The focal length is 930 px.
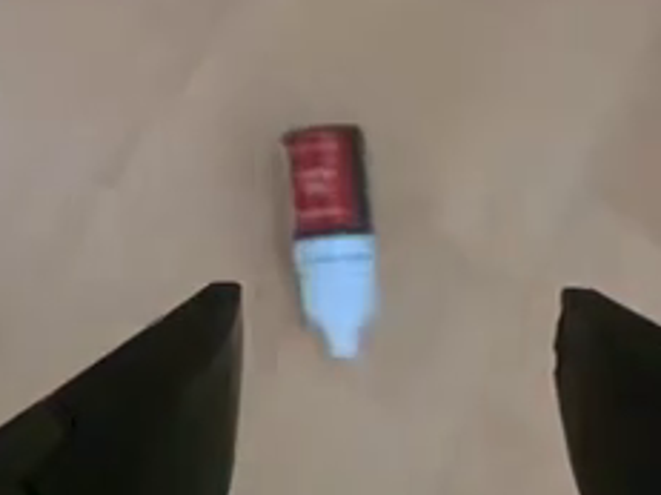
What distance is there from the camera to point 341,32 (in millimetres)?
223

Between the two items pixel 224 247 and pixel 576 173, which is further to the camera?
pixel 576 173

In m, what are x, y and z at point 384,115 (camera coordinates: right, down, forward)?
(0.013, -0.032, 0.225)

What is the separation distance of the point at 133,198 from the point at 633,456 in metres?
0.14

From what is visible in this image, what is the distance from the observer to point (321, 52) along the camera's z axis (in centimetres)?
22.0

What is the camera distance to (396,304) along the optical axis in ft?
0.73

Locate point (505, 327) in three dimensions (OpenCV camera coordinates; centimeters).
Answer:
(4.3, 1.9, 23.1)

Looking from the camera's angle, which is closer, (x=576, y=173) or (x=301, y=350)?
(x=301, y=350)

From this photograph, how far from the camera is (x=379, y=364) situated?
0.717 ft

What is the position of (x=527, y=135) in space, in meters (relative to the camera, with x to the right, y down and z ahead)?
(0.051, -0.029, 0.238)

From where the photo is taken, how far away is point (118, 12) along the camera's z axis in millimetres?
204

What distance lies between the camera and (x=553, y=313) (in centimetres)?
23.6

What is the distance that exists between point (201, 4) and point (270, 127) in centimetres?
3.3

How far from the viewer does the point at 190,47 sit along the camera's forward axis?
209mm

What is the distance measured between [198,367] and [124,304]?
12.1 cm

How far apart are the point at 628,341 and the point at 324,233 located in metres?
0.11

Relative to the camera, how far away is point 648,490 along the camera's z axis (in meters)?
0.08

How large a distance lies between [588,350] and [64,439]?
0.05m

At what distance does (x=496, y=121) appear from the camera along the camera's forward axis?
23.5 centimetres

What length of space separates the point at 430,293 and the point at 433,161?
0.106 feet
